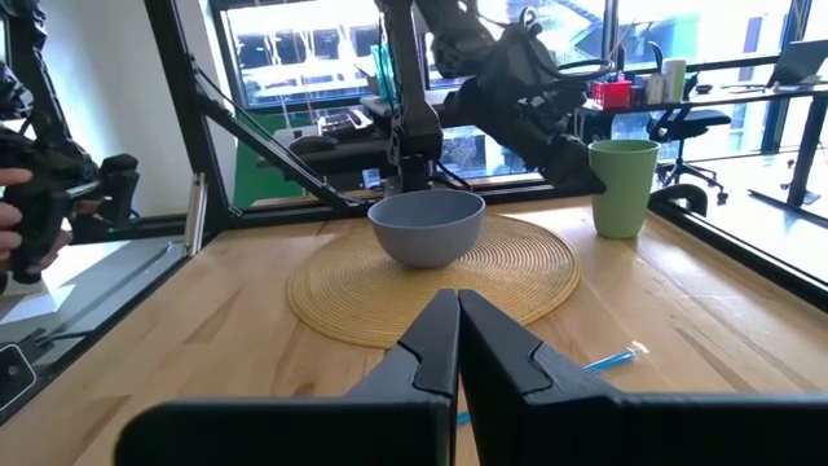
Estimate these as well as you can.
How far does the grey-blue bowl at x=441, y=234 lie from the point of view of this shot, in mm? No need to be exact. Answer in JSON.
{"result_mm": 466}
